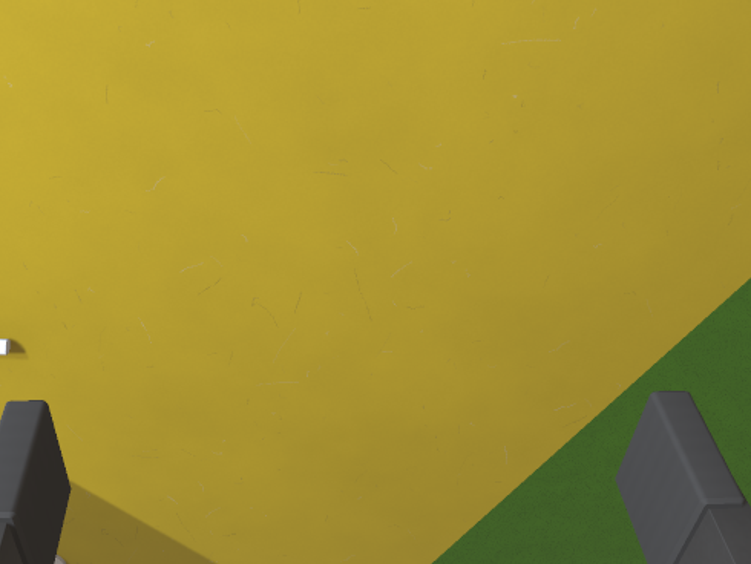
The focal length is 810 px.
| forward gap from the fingertips along the approach axis to point (52,244) | 13.0 centimetres |
| axial distance tip to point (339,272) | 12.8 centimetres |
| point (52,244) horizontal side vs hand | left |
